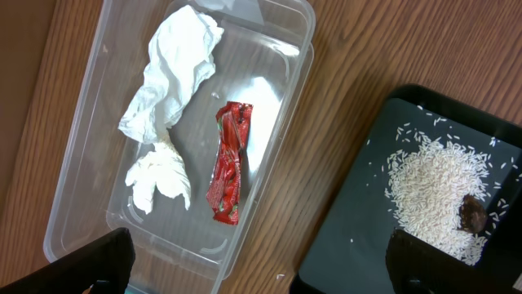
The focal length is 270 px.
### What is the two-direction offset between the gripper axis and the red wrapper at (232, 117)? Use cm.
left 3.1 cm, down 2.5 cm

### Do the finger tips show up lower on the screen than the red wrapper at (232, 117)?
yes

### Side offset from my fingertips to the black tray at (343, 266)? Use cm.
right 10.2 cm

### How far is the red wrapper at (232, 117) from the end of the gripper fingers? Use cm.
22.2 cm

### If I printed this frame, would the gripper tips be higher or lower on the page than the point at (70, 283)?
higher

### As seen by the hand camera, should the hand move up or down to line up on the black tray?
down

